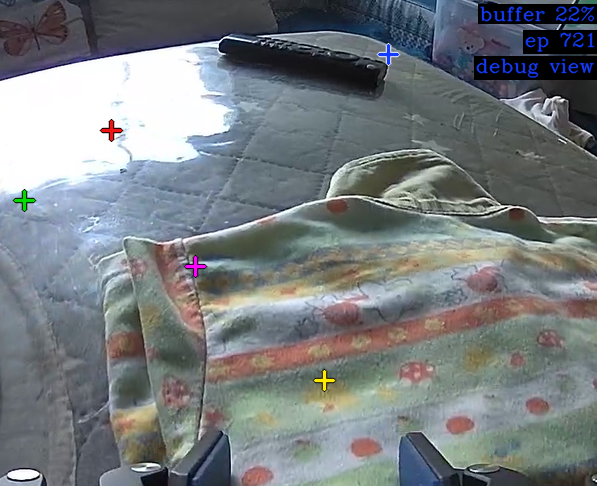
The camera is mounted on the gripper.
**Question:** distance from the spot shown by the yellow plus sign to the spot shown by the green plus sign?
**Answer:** approximately 21.3 centimetres

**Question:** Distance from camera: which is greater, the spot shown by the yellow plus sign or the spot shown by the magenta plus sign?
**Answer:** the spot shown by the magenta plus sign

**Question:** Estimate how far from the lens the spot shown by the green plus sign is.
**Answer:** approximately 29.9 centimetres

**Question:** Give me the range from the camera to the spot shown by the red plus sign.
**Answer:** approximately 38.0 centimetres

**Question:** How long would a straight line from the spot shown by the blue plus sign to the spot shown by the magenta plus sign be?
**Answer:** approximately 45.3 centimetres

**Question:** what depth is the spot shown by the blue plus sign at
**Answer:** approximately 60.2 centimetres

